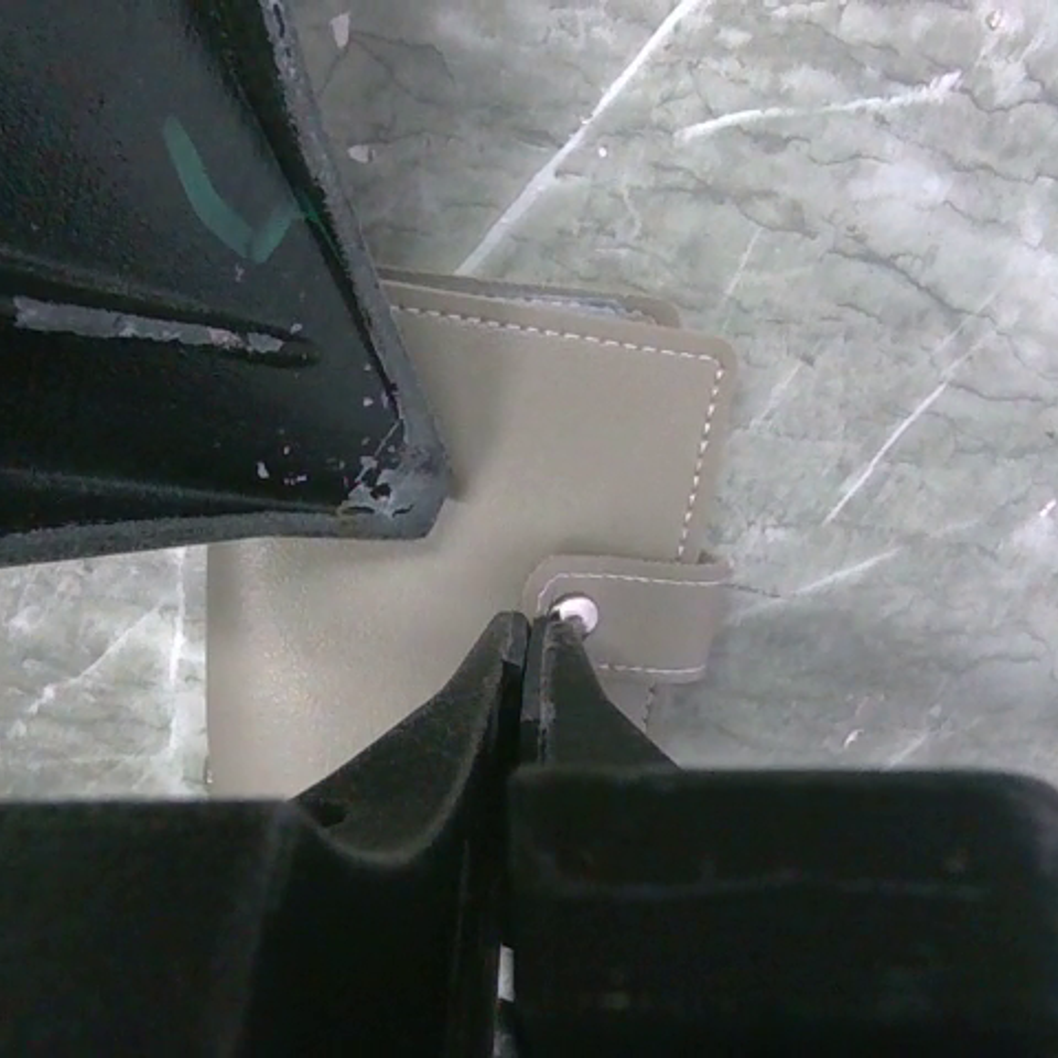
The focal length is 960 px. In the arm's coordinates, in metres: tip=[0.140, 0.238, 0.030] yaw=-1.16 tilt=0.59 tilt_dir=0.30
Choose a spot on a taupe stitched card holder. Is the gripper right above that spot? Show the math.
Taupe stitched card holder: at (578, 391)
Spot straight below the gripper: (531, 588)
Offset right in the picture: about 0.007 m
Offset up in the picture: about 0.038 m
Picture right, in the arm's axes = (cos(yaw), sin(yaw)) = (cos(-1.16), sin(-1.16)) = (0.399, -0.917)
Picture up, in the arm's axes = (-sin(yaw), cos(yaw)) = (0.917, 0.399)
Move = offset right * picture right + offset up * picture up = 0.007 * (0.399, -0.917) + 0.038 * (0.917, 0.399) = (0.038, 0.009) m
Goal = tip + move = (0.140, 0.238) + (0.038, 0.009) = (0.178, 0.247) m
Distance to move = sqrt(0.038^2 + 0.009^2) = 0.039 m
Lined up (within 0.02 m)? 0.039 >= 0.02, so no
